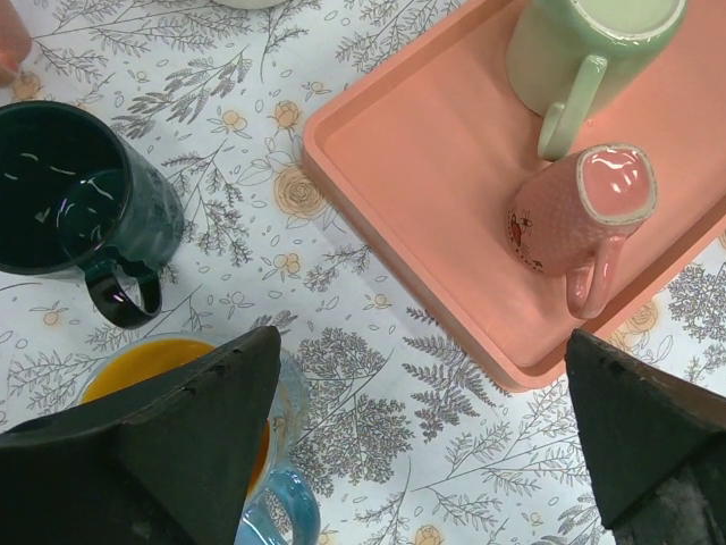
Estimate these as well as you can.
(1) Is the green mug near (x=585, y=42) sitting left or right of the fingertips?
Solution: right
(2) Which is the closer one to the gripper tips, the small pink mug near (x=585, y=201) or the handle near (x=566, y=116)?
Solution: the small pink mug
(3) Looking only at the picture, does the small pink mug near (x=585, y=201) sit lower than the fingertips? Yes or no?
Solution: no
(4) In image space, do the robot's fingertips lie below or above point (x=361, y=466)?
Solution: above
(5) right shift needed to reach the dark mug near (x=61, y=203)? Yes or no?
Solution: no
